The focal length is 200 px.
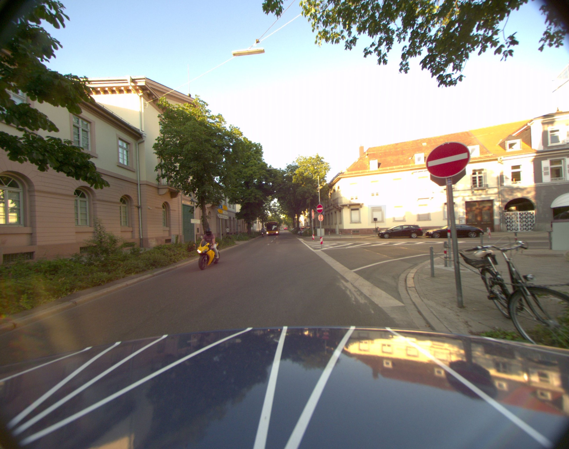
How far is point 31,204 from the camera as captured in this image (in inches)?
373

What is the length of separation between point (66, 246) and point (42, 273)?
264 inches

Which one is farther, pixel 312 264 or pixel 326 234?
pixel 326 234

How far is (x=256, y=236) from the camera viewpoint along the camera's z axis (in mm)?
37100

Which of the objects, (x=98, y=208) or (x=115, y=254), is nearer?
(x=115, y=254)

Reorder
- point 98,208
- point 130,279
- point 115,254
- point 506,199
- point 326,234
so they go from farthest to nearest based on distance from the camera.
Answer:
1. point 326,234
2. point 506,199
3. point 98,208
4. point 115,254
5. point 130,279

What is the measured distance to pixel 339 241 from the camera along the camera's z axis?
795 inches

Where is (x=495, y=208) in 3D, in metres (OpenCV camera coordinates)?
(23.49, -2.00, 22.34)

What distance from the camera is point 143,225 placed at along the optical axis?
1620 centimetres

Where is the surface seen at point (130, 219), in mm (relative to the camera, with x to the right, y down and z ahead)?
(-12068, -596, 15584)

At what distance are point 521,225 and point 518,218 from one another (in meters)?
2.11

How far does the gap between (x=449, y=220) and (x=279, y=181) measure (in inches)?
863

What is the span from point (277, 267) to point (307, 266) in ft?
4.10

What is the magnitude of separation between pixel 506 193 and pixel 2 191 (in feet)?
128

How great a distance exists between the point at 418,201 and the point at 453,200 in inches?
139

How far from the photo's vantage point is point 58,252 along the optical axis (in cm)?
1027

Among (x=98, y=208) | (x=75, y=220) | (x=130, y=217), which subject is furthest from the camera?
(x=130, y=217)

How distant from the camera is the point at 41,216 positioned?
9.71 m

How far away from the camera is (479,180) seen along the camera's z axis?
2546 cm

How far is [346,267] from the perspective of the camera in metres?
7.86

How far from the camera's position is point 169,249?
41.2 ft

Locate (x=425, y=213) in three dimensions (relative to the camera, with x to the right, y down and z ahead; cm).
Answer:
(1749, -166, 2491)

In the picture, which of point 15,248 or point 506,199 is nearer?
point 15,248
